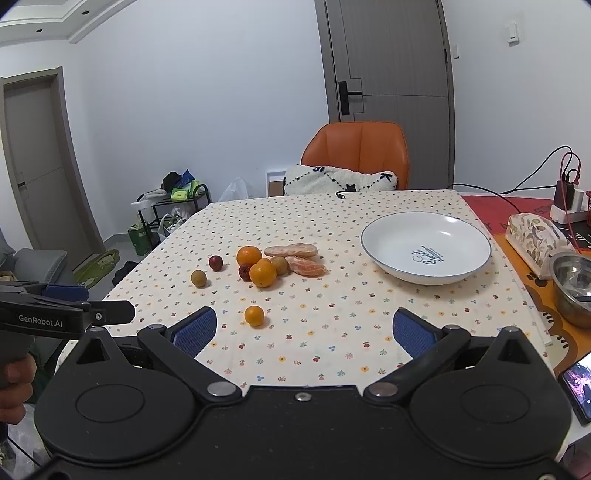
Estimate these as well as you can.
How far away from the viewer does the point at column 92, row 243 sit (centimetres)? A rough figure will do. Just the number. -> 230
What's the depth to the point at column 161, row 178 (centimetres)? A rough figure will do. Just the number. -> 216
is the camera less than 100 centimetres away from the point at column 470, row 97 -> no
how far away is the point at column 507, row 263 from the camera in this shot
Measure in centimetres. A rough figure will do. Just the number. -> 36
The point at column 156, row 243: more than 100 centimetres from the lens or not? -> yes
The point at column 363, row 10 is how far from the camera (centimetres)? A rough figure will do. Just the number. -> 134
